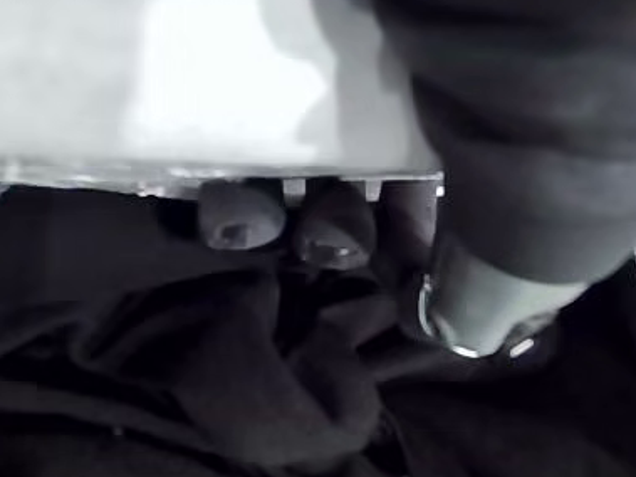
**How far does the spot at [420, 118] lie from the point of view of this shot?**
0.068 m.

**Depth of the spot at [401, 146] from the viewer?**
0.074 m.

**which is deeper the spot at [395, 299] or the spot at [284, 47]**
The spot at [395, 299].

